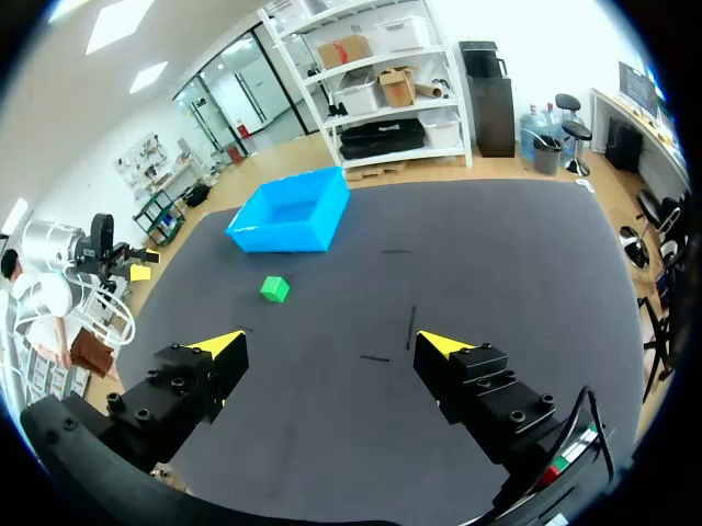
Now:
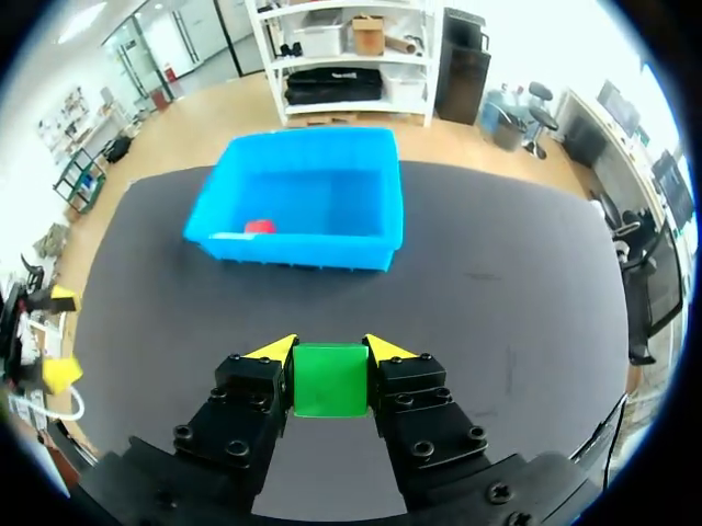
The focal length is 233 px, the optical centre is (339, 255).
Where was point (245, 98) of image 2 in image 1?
[310, 154]
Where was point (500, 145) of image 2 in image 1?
[541, 170]
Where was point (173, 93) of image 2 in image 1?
[247, 149]
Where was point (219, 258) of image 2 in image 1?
[248, 251]
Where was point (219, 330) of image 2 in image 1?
[237, 288]
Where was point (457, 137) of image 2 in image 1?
[498, 170]
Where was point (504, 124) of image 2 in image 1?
[539, 147]
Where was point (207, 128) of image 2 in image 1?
hidden
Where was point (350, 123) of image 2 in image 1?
[399, 172]
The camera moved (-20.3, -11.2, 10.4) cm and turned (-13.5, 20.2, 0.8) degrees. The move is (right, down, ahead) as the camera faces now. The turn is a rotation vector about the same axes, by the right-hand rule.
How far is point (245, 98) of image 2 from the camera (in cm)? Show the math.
Same point in image 1: (310, 154)
Lens distortion: too large to triangulate
Estimated depth ≈ 195.0 cm
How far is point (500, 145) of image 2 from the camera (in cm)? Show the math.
Same point in image 1: (541, 170)
Lens distortion: too large to triangulate
Estimated depth ≈ 134.9 cm
